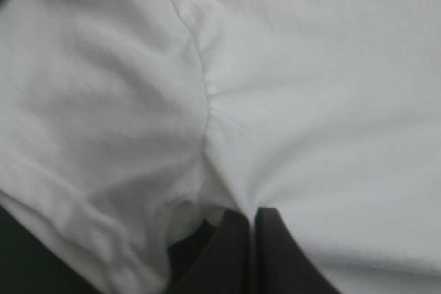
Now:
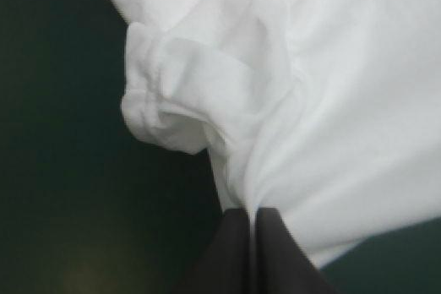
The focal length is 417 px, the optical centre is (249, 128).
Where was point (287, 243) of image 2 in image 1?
on the gripper
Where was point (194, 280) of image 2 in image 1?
on the gripper
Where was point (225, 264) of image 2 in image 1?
on the gripper
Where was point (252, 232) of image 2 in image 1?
on the gripper
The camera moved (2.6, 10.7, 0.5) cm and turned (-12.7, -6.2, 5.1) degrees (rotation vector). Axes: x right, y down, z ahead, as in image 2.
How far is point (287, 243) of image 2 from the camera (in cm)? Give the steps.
Same point in image 1: it moves with the camera, so can't triangulate
Depth ≈ 9.4 cm
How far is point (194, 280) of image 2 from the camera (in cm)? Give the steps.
Same point in image 1: it moves with the camera, so can't triangulate
Depth ≈ 8.1 cm
